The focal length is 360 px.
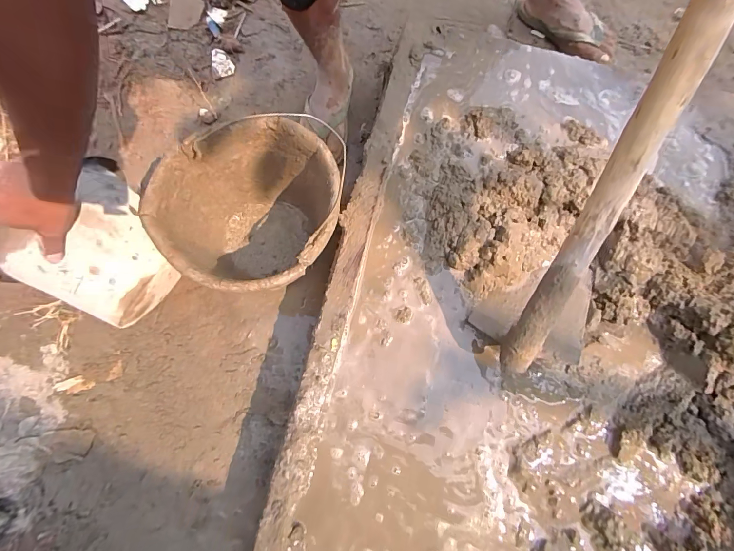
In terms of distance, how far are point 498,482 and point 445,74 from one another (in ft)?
2.49

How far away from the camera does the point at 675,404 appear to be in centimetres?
59.8

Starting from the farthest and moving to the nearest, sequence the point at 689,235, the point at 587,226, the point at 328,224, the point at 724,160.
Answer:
the point at 724,160
the point at 689,235
the point at 328,224
the point at 587,226

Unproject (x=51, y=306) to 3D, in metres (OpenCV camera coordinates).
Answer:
(-0.629, 0.062, 0.727)

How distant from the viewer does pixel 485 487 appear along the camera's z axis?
1.967 feet

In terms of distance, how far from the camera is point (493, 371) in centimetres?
63.0

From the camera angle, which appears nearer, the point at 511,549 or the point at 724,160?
the point at 511,549

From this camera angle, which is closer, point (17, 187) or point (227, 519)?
point (17, 187)

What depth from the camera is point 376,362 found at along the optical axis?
630mm

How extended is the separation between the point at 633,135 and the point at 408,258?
1.226 ft

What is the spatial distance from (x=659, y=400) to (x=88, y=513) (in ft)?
3.43

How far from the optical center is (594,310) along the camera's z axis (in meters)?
0.62

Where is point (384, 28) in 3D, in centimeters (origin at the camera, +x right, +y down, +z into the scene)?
(4.3, -59.3, 87.5)

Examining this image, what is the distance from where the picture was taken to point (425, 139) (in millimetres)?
702

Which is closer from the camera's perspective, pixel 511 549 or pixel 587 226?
pixel 587 226

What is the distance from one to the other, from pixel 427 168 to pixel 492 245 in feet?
0.62

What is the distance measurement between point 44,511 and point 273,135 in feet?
2.67

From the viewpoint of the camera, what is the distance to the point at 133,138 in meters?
0.83

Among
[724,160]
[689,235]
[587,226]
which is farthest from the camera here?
[724,160]

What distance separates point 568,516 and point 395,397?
33.3 cm

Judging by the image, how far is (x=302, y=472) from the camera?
1.876ft

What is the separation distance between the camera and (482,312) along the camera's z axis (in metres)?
0.64

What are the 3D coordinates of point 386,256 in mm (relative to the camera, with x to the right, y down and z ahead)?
(36, -35, 657)
